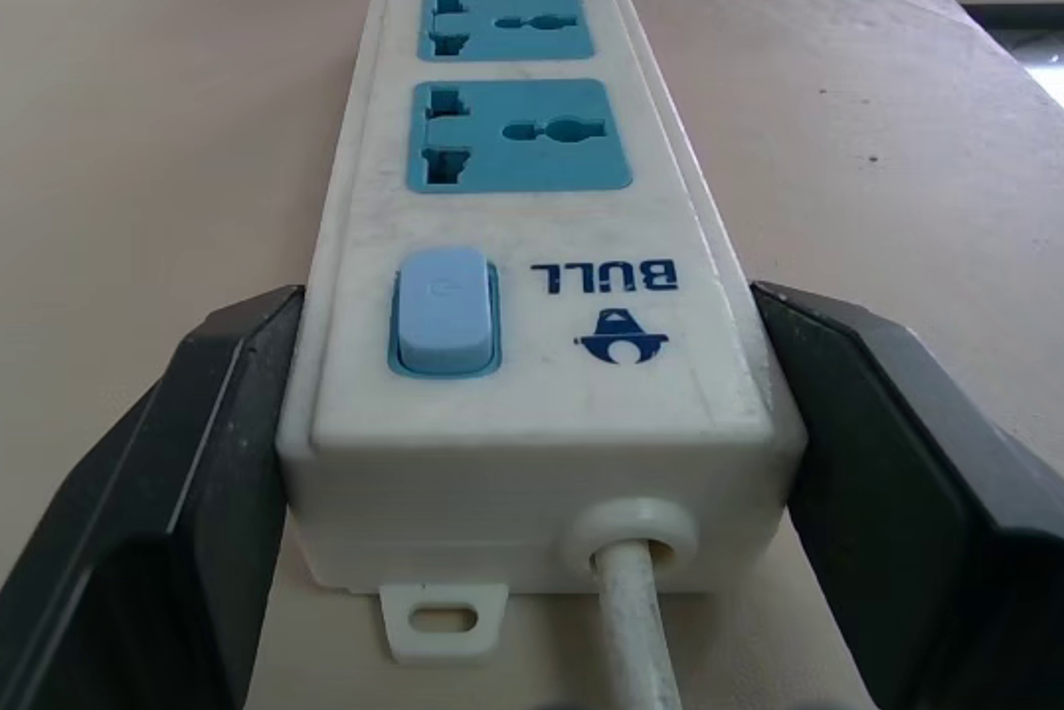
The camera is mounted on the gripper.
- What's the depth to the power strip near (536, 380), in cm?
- 8.5 cm
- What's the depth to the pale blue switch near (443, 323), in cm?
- 8.7 cm
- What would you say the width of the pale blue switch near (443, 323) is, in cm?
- 1.0 cm
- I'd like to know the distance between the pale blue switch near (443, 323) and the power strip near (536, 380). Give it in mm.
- 12 mm
